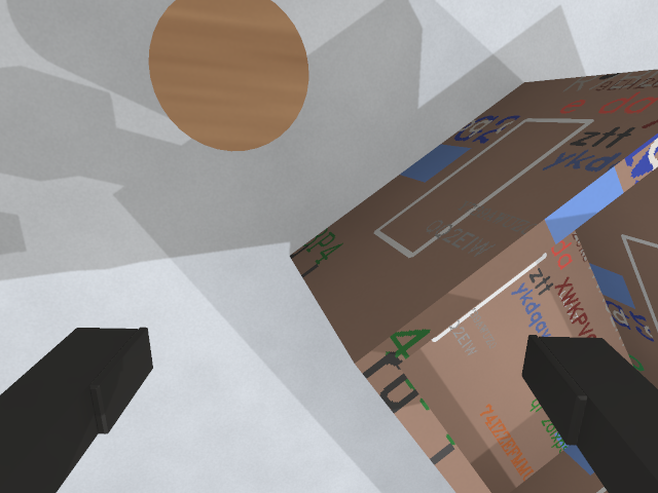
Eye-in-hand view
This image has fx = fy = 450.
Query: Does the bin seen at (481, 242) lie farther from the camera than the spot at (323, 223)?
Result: no
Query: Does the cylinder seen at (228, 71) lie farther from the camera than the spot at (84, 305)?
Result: no
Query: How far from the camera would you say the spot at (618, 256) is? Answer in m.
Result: The depth is 0.145 m.
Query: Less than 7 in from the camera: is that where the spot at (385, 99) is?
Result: yes
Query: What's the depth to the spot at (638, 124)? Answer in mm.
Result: The depth is 85 mm.
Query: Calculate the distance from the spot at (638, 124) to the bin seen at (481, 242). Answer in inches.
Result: Straight line: 1.5 in.
